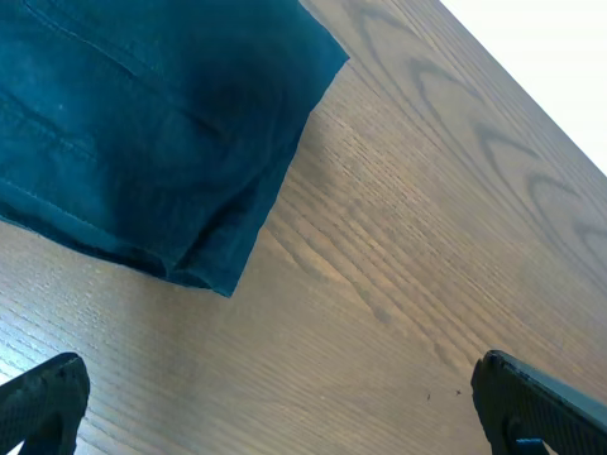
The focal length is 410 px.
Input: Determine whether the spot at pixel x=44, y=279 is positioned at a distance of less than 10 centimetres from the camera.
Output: No.
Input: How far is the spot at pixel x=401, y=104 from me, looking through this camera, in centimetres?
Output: 42.7 centimetres or so.
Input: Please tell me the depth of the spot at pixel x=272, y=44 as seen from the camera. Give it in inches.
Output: About 12.0 inches from the camera.
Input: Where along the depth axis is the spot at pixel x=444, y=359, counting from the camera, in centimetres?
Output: It's about 41.4 centimetres away.
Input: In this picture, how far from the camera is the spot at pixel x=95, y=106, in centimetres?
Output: Looks like 24.3 centimetres.
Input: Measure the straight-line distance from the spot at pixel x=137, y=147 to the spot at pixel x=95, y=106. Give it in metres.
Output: They're about 0.033 metres apart.
